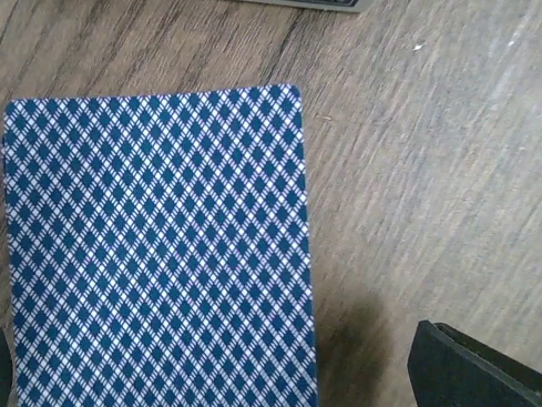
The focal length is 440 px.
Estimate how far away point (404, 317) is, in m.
0.107
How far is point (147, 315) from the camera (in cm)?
10.1
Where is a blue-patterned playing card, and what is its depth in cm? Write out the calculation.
Location: (157, 207)
Opposite edges: (12, 286), (309, 269)
Span in the image = √((309 − 12)² + (286 − 269)²) = 297 px
Physical span ≈ 6.9 cm
Depth = focal length × physical span ÷ span in the image = 440 × 6.9 ÷ 297 = 10.2 cm
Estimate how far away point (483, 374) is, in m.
0.070
